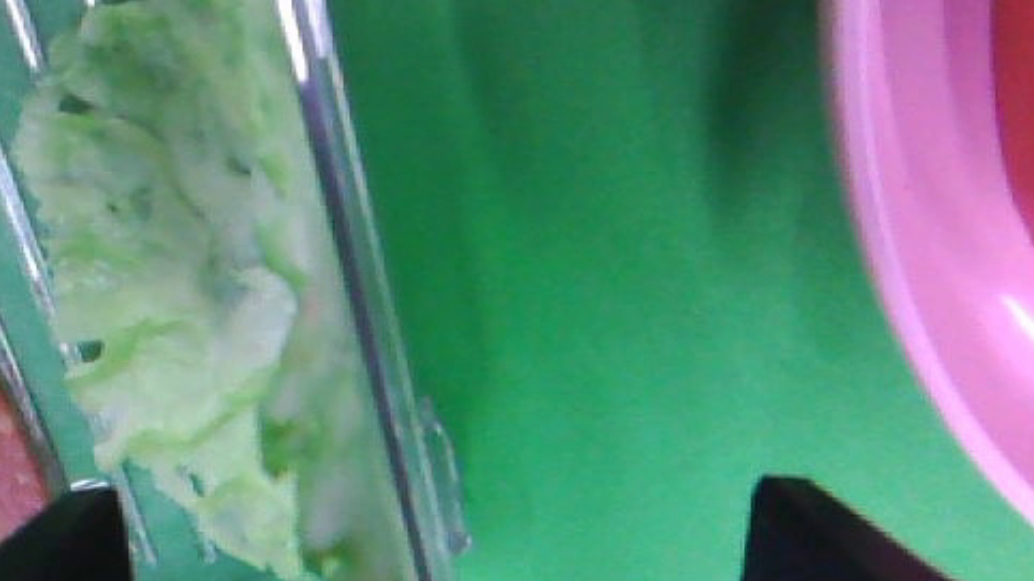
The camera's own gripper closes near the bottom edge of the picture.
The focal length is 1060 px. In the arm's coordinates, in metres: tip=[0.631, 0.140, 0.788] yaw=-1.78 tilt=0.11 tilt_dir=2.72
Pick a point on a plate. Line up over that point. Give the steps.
Plate: pixel (1022, 367)
Spot straight below the gripper: (437, 320)
Gap right in the picture ≈ 0.081 m
Gap up in the picture ≈ 0.007 m (measured parallel to the ground, though from here the point appears below the landing spot)
Picture right, in the arm's axes = (cos(yaw), sin(yaw)) = (cos(-1.78), sin(-1.78)) = (-0.208, -0.978)
Picture up, in the arm's axes = (-sin(yaw), cos(yaw)) = (0.978, -0.208)
Move = gap right × picture right + gap up × picture up = 0.081 × (-0.208, -0.978) + 0.007 × (0.978, -0.208) = (-0.010, -0.081) m
Goal = tip + move = (0.631, 0.140) + (-0.010, -0.081) = (0.621, 0.059) m
Distance to move = √((-0.010)² + (-0.081)²) = 0.082 m
Lined up to begin with (within 0.02 m)? 0.082 ≥ 0.02, so no
